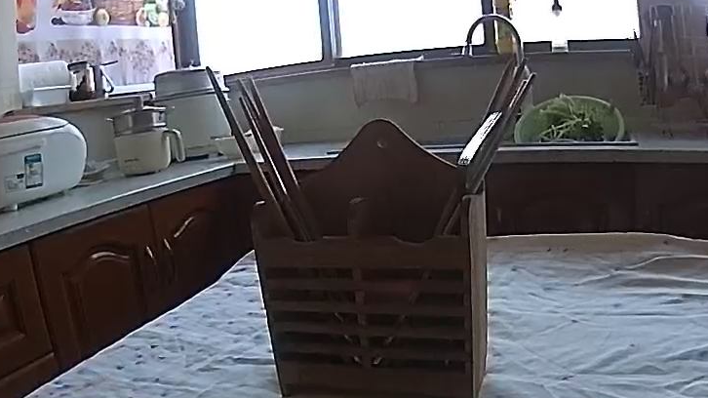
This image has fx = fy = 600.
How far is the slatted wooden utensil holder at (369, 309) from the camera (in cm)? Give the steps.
True span ≈ 18.9 cm
Edge pixels: (369, 124), (369, 394)
Span in the image = 394 - 124 = 270 px
Depth = focal length × true span / span in the image = 600 × 18.9 / 270 = 42.0 cm
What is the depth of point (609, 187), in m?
1.303
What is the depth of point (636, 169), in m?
1.269
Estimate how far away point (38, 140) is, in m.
1.228
